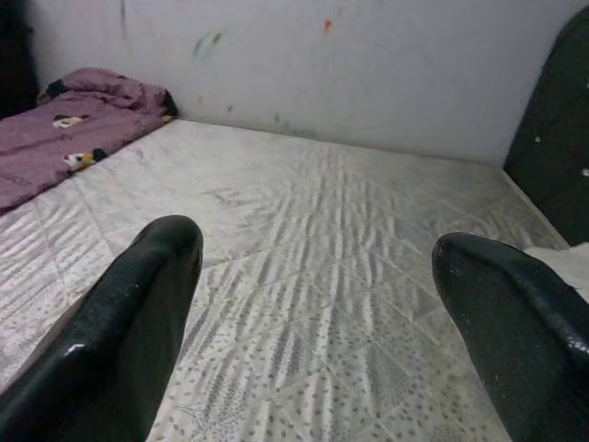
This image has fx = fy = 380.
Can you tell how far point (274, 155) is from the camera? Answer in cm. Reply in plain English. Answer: It's roughly 122.9 centimetres from the lens.
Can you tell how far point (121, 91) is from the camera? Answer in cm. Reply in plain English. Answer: It's roughly 136.3 centimetres from the lens.
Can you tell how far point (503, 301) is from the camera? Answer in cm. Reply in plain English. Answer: It's roughly 7.3 centimetres from the lens.
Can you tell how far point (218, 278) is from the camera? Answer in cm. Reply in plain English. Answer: It's roughly 69.4 centimetres from the lens.
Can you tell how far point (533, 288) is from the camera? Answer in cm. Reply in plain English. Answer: It's roughly 6.9 centimetres from the lens.
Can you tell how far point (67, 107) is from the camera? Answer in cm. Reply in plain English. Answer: It's roughly 132.3 centimetres from the lens.
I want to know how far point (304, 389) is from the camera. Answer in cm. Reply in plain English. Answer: It's roughly 51.6 centimetres from the lens.
